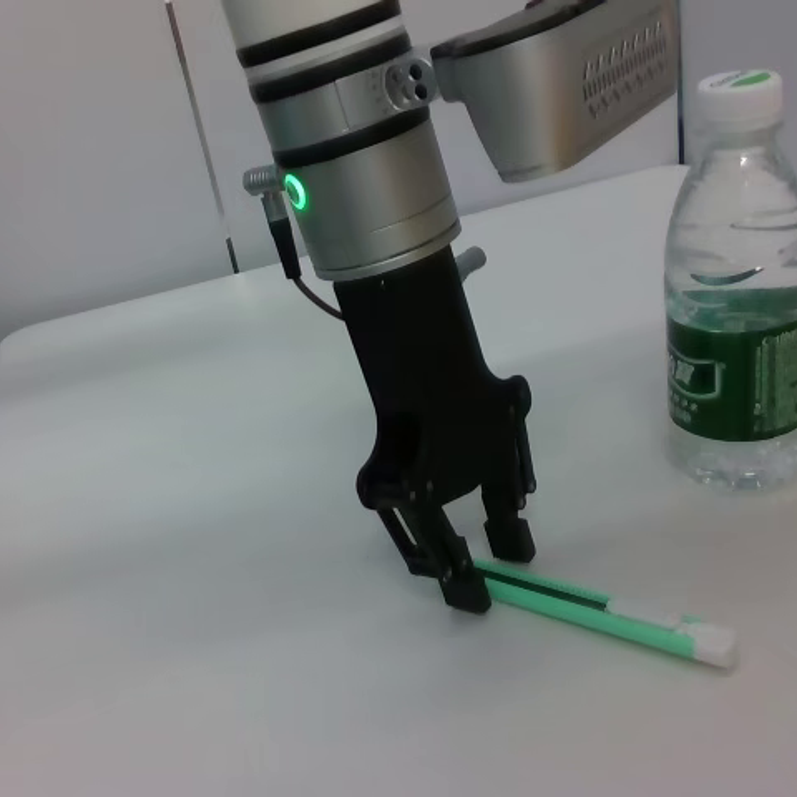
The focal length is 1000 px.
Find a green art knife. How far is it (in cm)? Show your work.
Position in the image: (608, 616)
Endpoints: (485, 579), (734, 652)
Span in pixels = sqrt((734 - 485)^2 + (652 - 579)^2) = 259 px
Physical span: about 10.1 cm
Distance from the camera = focal length * physical span / span in pixels = 1000 * 10.1 / 259 = 39.0 cm
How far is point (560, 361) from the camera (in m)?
0.603
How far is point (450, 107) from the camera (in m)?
0.832
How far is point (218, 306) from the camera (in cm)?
78.0
